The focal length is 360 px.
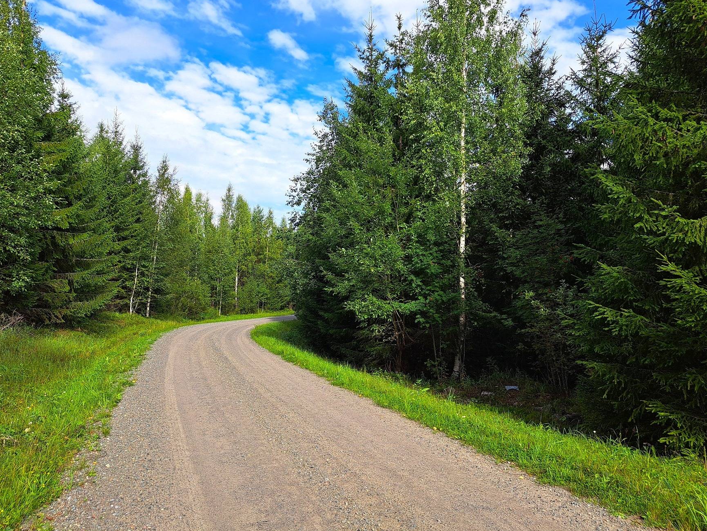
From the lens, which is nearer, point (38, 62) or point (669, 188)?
point (669, 188)

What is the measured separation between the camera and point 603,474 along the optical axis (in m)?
4.05

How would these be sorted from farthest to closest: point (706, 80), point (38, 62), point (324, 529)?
point (38, 62)
point (706, 80)
point (324, 529)

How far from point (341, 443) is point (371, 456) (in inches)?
23.6

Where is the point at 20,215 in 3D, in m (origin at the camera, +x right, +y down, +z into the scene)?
(-10.27, -1.54, 10.92)

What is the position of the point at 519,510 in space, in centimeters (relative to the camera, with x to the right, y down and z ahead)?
(162, 239, 353)

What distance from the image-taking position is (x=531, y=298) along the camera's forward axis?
9.32 meters

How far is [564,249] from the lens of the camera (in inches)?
375

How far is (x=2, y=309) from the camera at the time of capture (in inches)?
509

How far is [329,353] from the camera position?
19.0 metres

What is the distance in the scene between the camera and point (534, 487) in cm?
400

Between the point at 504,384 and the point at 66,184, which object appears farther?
the point at 66,184

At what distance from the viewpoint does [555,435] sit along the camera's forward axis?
5.65 meters

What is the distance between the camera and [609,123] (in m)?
5.54

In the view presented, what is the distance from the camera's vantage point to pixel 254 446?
16.8ft

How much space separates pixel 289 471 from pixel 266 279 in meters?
48.5

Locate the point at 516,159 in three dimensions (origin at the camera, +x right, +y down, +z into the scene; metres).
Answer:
(4.97, -3.24, 10.81)

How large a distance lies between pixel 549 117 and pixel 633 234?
24.9ft

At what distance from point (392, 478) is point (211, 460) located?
2316mm

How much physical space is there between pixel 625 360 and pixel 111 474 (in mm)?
7965

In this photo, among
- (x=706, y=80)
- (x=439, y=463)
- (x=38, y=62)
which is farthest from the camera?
(x=38, y=62)

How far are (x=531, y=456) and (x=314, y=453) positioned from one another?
2.83 m

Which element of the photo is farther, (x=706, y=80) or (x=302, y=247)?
(x=302, y=247)
